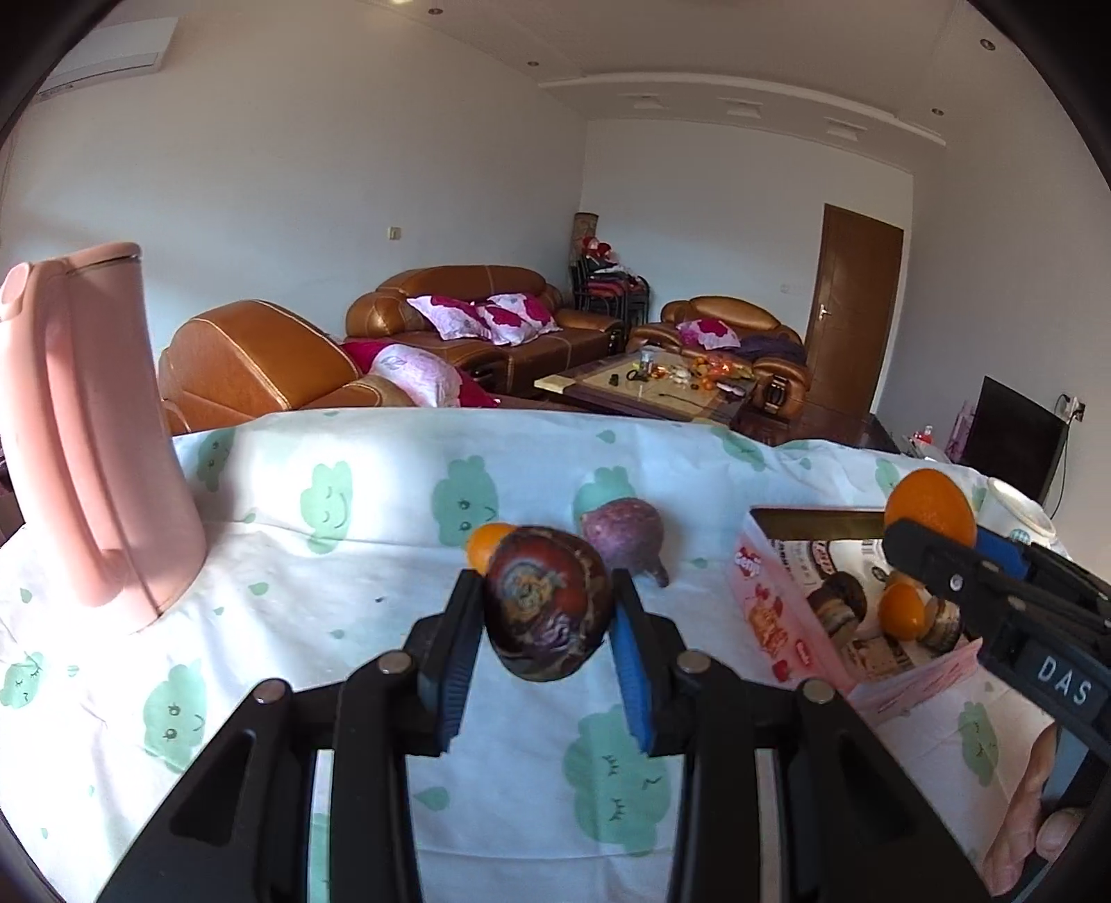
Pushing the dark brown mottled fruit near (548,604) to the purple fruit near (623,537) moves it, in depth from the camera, farther
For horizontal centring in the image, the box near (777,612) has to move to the left.
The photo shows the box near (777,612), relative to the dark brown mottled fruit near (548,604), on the right.
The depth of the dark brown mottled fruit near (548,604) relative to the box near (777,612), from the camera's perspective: closer.
